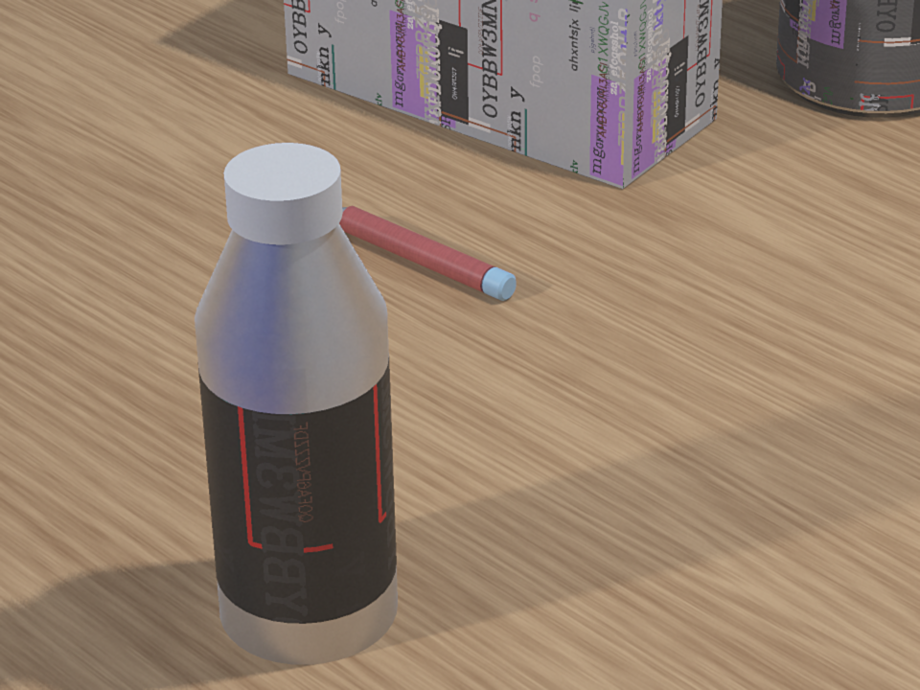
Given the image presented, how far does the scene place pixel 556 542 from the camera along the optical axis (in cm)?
76.0

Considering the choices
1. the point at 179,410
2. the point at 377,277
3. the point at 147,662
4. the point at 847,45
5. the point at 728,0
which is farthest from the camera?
the point at 728,0

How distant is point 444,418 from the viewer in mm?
814

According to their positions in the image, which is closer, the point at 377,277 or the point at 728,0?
the point at 377,277

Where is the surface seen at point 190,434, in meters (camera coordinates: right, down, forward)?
(-0.086, 0.028, 0.808)

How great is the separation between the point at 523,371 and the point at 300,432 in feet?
0.579

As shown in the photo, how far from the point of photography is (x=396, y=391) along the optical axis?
827 millimetres

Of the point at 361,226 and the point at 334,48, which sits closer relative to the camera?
the point at 361,226

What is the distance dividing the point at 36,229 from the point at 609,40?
21.5 cm

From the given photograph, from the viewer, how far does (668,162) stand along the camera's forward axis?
94.9 cm

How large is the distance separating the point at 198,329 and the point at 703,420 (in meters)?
0.203

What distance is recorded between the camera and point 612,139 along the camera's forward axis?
92.3cm

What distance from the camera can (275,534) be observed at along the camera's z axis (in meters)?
0.690

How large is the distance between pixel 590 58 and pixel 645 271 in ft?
0.273

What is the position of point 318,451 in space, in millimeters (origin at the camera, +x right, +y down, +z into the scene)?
(-37, 28, 675)

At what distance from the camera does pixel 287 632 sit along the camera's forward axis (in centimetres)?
70.9

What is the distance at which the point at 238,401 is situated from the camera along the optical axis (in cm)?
67.0

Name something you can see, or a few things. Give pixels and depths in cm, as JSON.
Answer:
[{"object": "pen", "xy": [428, 253], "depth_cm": 88.2}]
